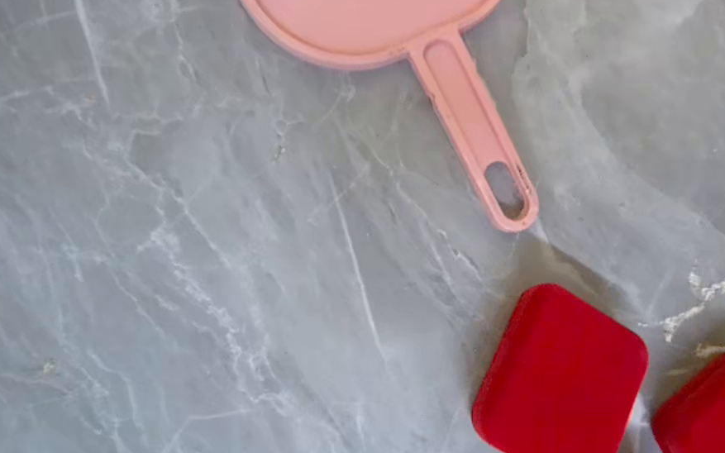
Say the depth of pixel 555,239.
The depth is 22.3 centimeters.

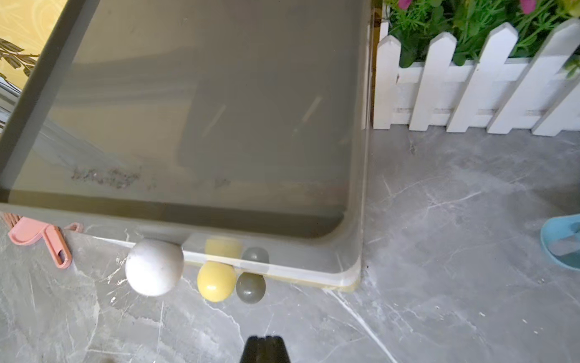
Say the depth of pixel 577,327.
The depth is 24.1 centimeters.

